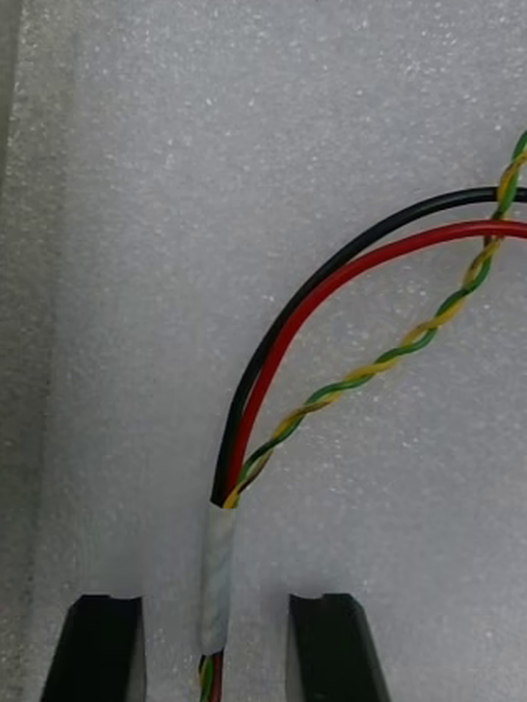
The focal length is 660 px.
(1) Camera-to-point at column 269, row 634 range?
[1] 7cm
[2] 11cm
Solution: [2] 11cm
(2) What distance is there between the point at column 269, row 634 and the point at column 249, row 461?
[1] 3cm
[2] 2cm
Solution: [1] 3cm
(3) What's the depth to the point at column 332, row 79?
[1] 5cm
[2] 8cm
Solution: [2] 8cm
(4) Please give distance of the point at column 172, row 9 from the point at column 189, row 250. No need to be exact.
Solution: 3cm
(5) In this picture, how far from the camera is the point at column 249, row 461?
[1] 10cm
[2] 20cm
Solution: [1] 10cm
